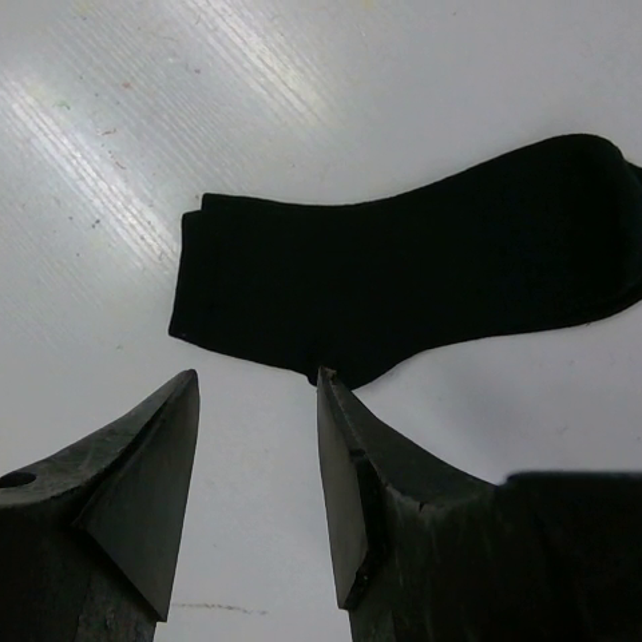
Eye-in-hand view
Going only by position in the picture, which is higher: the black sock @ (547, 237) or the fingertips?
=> In the picture, the black sock @ (547, 237) appears higher than the fingertips.
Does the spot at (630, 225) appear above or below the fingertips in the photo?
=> The spot at (630, 225) appears above the fingertips in the photo.
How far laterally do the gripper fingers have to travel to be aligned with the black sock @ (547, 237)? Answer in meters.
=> Around 0.144 m to the right.
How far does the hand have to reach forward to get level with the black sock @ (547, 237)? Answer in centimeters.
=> Around 12.3 cm to go.
